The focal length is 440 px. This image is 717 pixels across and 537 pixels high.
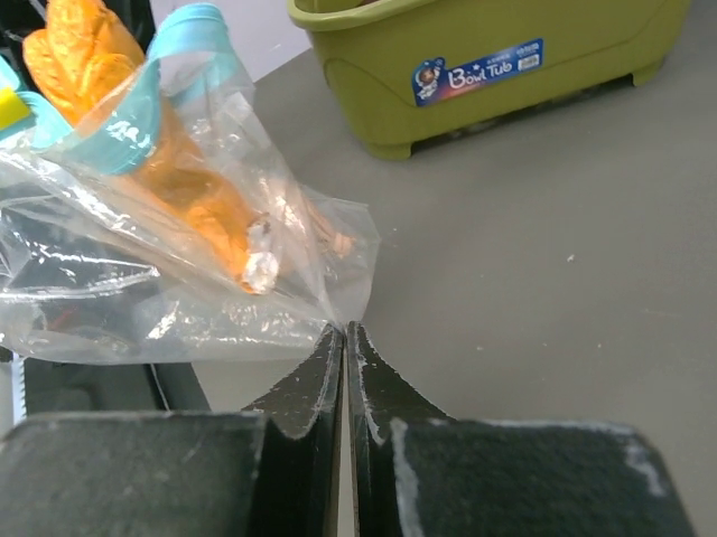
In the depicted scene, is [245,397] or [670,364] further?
[245,397]

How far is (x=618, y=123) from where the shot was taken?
41.9cm

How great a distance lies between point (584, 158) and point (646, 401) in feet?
0.762

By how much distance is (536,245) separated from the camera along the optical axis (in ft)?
1.192

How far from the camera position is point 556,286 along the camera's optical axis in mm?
335

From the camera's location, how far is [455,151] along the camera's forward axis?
46.4cm

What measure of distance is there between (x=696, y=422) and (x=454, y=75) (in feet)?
1.059

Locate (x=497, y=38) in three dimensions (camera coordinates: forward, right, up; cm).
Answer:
(37.4, 12.0, 20.1)

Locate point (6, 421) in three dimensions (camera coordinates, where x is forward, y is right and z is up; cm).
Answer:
(41.7, -33.8, -14.3)

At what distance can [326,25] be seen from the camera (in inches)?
13.98

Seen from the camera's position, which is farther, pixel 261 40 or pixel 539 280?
pixel 261 40

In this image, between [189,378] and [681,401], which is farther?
[189,378]

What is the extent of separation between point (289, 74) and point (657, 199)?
55.4 cm

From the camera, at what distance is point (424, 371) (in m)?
0.326

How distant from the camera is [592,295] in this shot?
323mm

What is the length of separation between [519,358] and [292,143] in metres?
0.396

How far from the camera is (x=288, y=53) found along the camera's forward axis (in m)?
0.766

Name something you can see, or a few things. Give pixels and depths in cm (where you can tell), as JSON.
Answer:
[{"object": "tub", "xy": [482, 56], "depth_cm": 38.5}, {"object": "bag", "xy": [168, 302]}]
